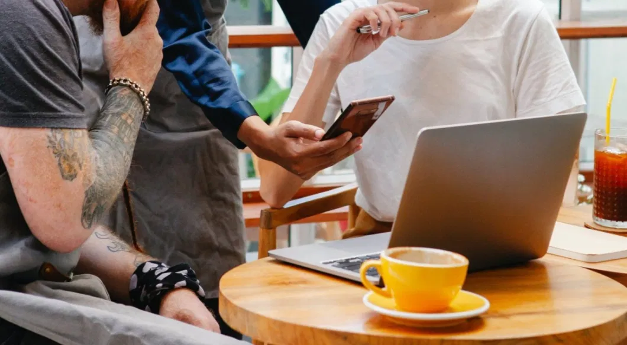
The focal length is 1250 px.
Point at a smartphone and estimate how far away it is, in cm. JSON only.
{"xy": [358, 117], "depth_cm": 187.2}
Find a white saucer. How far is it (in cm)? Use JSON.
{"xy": [430, 320], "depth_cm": 144.1}
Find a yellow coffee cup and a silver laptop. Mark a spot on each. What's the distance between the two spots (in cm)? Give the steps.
Yellow coffee cup: pixel (418, 277), depth ≈ 141.7 cm
Silver laptop: pixel (470, 195), depth ≈ 157.7 cm
Difference across the image ≈ 12.0 cm
Depth difference = 157.7 − 141.7 = 16.0 cm
Distance = √(difference across the image² + depth difference²) = √(12.0² + 16.0²) = 20.0 cm
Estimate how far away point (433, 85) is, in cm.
226.9
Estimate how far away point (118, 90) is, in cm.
183.0
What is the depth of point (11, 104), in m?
1.566
